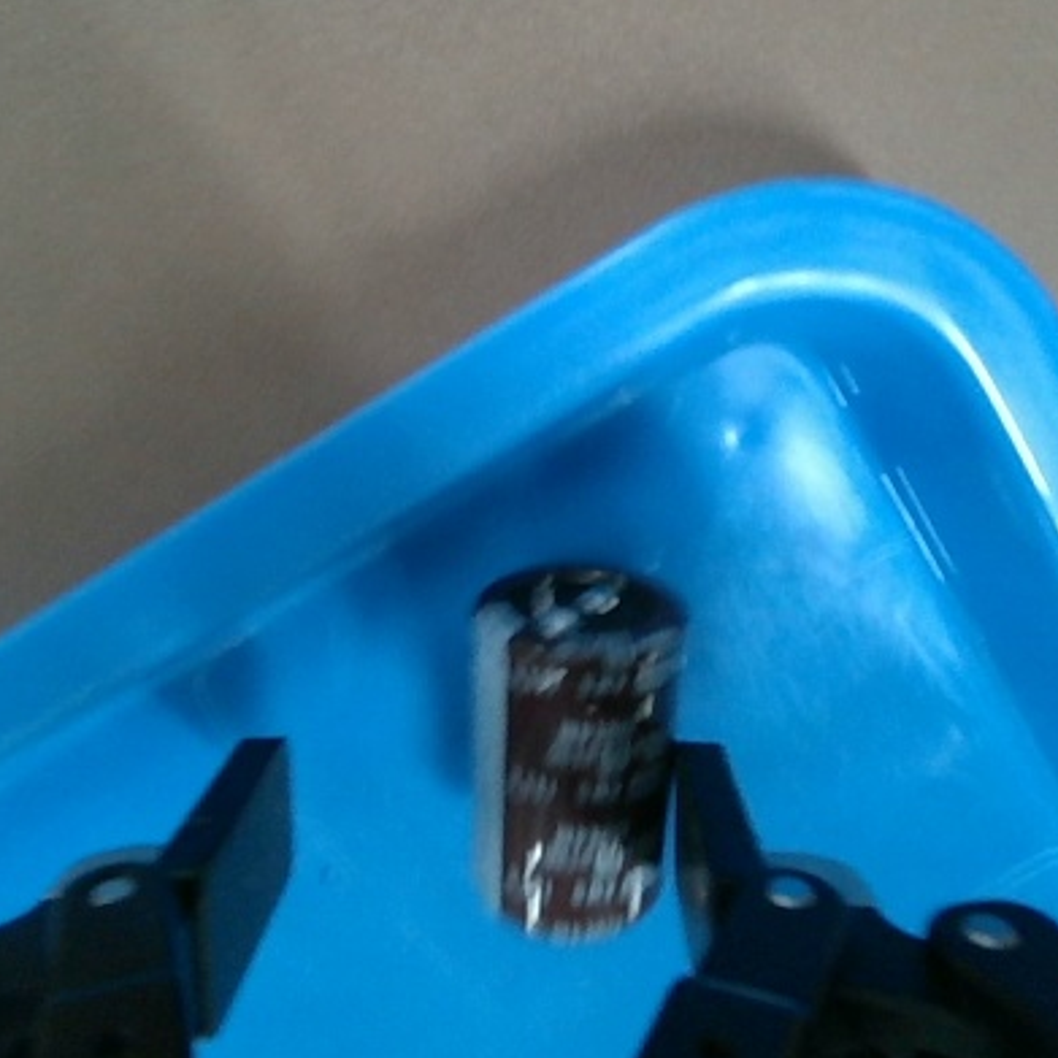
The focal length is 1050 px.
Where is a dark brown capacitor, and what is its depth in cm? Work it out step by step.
Position in the image: (583, 772)
Edges: (557, 939), (584, 567)
Size in the image = √((584 − 557)² + (939 − 567)²) = 373 px
True size ≈ 5.2 cm
Distance = focal length × true size / size in the image = 1050 × 5.2 / 373 = 14.6 cm
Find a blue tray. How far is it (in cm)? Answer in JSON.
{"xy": [891, 250], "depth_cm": 11.7}
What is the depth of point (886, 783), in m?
0.171
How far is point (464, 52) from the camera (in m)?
0.143
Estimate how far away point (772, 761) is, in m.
0.170
